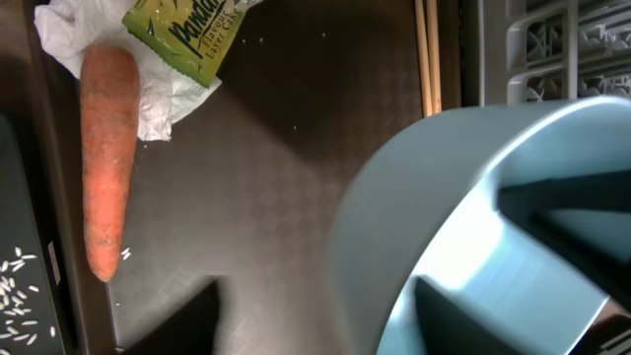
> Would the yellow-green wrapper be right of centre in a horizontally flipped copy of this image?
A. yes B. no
A
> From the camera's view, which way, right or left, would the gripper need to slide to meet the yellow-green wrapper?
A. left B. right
A
